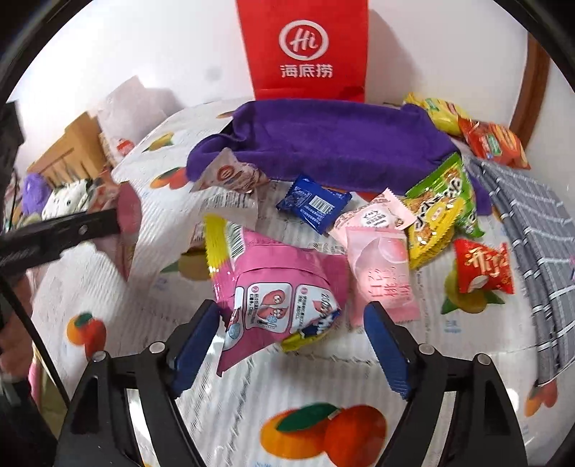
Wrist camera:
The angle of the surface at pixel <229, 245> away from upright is 67 deg.
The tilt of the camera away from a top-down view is 39 deg.
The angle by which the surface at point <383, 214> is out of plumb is 85 deg.
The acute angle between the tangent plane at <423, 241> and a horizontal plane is 57 deg.
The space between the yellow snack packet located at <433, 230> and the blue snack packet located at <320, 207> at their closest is 5 cm.
